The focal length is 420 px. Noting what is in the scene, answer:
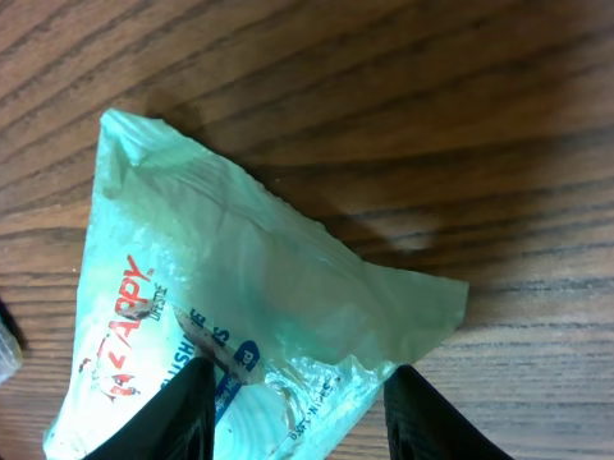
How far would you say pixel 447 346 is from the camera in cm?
10.0

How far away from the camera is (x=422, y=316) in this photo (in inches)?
3.49

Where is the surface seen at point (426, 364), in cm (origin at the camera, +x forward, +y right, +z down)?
(10.4, 3.0, 3.4)

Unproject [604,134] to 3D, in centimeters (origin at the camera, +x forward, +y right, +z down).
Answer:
(7.0, 5.1, -1.6)

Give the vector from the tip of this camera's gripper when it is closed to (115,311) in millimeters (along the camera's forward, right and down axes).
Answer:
(1, -45, -16)

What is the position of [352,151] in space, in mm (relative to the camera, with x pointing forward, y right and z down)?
(84, 9, -16)

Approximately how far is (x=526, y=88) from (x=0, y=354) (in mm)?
176

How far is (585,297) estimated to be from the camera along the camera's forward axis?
0.084m

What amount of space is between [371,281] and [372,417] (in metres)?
0.052

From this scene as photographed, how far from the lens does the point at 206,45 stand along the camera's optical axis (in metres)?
0.083

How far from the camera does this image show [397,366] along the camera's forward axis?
8.7 centimetres

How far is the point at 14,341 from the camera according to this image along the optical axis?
0.492 ft

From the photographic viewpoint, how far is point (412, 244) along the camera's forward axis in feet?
0.295

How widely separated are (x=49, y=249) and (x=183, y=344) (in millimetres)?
65

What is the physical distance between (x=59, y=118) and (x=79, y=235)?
0.111 ft

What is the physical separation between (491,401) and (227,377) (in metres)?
0.067

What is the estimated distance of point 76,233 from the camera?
0.389 feet

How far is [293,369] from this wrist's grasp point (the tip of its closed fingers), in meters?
0.011

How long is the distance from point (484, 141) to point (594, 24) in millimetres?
24

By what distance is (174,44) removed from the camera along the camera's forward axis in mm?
85

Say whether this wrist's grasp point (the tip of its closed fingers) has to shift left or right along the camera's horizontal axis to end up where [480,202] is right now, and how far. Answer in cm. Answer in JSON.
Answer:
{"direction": "right", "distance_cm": 3.3}

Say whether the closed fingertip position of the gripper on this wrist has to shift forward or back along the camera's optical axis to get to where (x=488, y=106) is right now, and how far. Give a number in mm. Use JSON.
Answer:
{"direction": "back", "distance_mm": 22}
